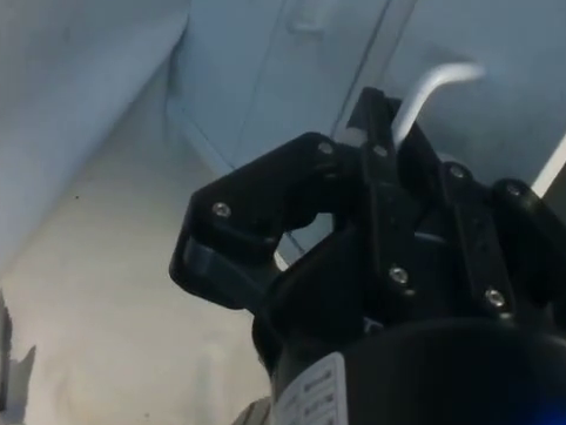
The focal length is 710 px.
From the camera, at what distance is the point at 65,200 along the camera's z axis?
0.570 metres

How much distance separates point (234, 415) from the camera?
0.966m

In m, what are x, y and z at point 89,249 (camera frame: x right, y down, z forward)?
(-0.168, 0.032, 0.622)

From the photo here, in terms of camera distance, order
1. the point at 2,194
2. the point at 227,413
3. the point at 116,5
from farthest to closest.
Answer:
the point at 227,413
the point at 2,194
the point at 116,5

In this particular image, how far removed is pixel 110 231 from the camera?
0.623 meters

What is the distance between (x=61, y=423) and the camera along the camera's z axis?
0.713 metres

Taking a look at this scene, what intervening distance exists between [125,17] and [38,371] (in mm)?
354

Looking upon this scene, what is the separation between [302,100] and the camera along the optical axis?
1.410ft

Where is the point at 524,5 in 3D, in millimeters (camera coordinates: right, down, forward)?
(98, -84, 294)

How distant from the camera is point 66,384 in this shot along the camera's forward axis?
72.6 centimetres

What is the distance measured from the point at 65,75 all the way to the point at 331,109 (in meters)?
0.198

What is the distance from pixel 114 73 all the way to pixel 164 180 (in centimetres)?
13.0

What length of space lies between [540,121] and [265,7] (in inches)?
8.55

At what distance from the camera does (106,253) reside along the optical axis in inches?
25.07

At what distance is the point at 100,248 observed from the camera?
628 millimetres

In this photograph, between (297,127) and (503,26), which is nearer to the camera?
(503,26)

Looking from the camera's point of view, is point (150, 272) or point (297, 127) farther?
point (150, 272)

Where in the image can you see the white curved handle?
(429, 82)
